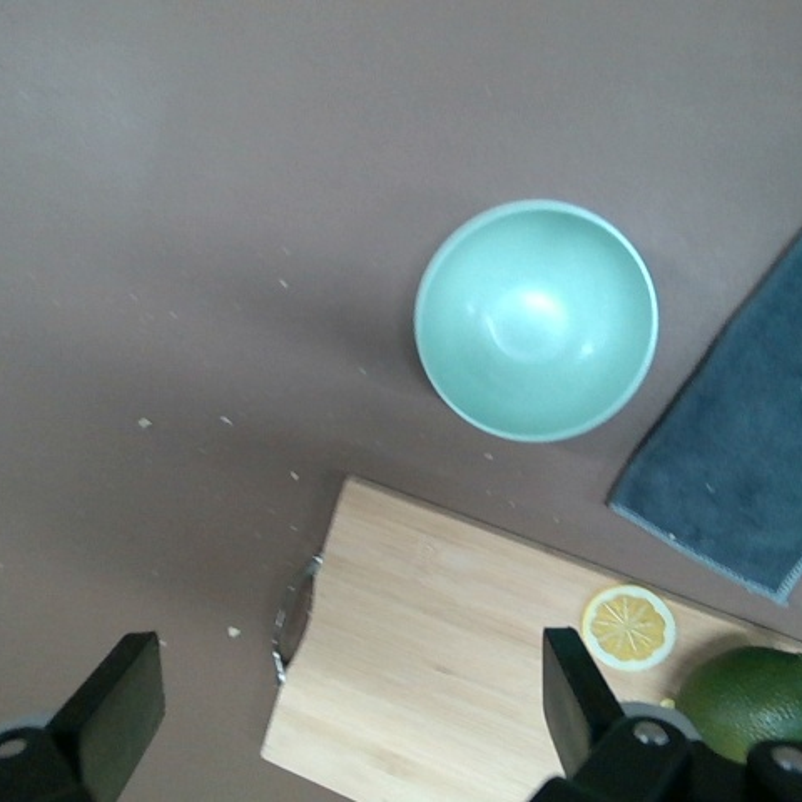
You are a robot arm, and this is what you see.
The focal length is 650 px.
How far is it from the fingertips to the lemon slice at <629, 625> (millimeters)? Roughly is fine. Reply in plain English. The separation between the fingertips and the lemon slice at <629, 625> measures 309 millimetres.
to point at the cutting board at <410, 697> how must the gripper move in left right and up down
[millimeters] Roughly is fine. Reply in plain English. Pointing the fingers straight at the cutting board at <410, 697> calls for a shift of 23 millimetres to the right and 182 millimetres down.
Give the along-axis distance from the fingertip plane to the cutting board at <410, 697>. [millimeters] Roughly is fine. Reply in plain English. The forward offset of the cutting board at <410, 697> from the gripper's fingertips along the gripper's pointing direction is 274 millimetres.
